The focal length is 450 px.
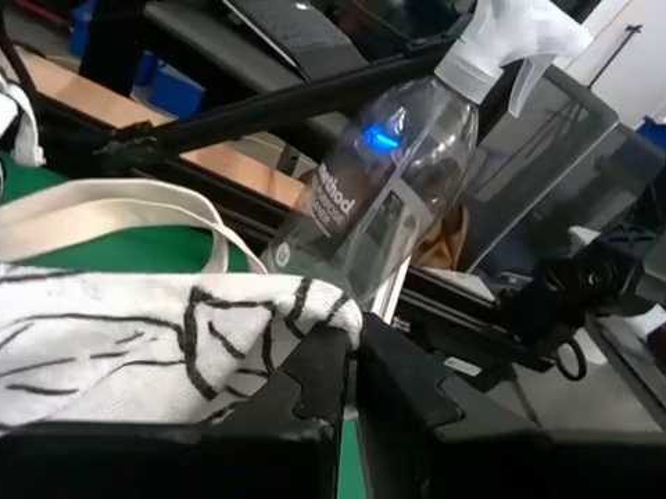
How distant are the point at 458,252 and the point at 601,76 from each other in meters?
2.312

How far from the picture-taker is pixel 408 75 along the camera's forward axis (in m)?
0.289

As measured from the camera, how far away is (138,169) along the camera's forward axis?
1.142ft

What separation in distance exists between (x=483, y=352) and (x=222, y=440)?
1.595 ft

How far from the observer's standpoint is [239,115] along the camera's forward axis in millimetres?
306

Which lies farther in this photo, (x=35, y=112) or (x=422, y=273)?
(x=422, y=273)

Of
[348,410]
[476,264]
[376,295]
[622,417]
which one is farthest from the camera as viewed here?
[622,417]

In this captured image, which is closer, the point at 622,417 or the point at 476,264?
the point at 476,264

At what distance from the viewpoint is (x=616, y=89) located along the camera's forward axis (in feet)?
9.021

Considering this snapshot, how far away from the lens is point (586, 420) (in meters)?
2.158

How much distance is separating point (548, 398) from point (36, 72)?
234.3 cm

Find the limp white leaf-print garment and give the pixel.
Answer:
(56,333)

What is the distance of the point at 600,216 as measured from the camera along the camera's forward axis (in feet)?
5.900

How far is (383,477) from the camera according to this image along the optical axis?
0.252 feet

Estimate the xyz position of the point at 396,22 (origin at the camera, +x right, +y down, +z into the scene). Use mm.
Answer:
(404, -1472, 2964)

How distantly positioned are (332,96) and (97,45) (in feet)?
1.470

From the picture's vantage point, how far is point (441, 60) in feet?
0.927

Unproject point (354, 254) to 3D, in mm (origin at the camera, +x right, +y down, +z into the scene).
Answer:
(14, 3, 308)
